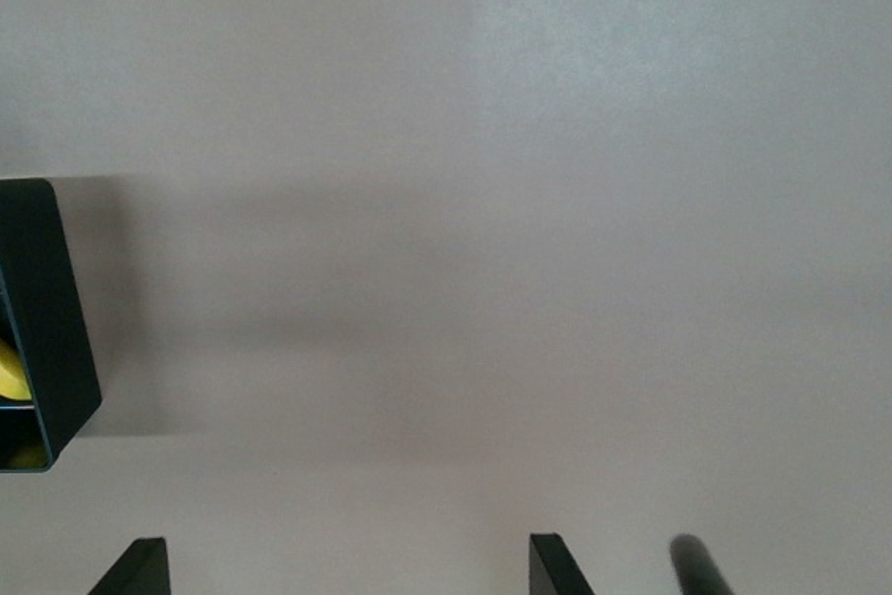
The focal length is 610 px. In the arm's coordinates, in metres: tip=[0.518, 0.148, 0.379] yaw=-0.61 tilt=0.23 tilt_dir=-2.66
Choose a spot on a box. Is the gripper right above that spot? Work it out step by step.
Box: at (46, 353)
Going straight down, the gripper lands at: (420, 251)
Gap right in the picture ≈ -0.302 m
Gap up in the picture ≈ -0.071 m
Picture right, in the arm's axes = (cos(yaw), sin(yaw)) = (cos(-0.61), sin(-0.61)) = (0.820, -0.573)
Picture up, in the arm's axes = (-sin(yaw), cos(yaw)) = (0.573, 0.820)
Move = gap right × picture right + gap up × picture up = -0.302 × (0.820, -0.573) + (-0.071) × (0.573, 0.820) = (-0.288, 0.115) m
Goal = tip + move = (0.518, 0.148) + (-0.288, 0.115) = (0.230, 0.263) m
Distance to move = √((-0.288)² + 0.115²) = 0.310 m
Lined up (within 0.02 m)? 0.310 ≥ 0.02, so no
